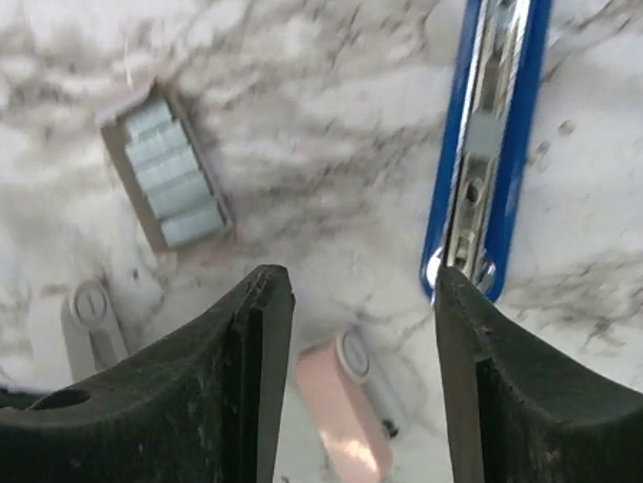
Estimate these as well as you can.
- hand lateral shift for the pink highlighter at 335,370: 15 millimeters left
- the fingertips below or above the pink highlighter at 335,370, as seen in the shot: above
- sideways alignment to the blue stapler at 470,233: 39 millimeters right
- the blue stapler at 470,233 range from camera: 237 millimeters
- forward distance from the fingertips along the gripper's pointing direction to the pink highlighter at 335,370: 36 millimeters
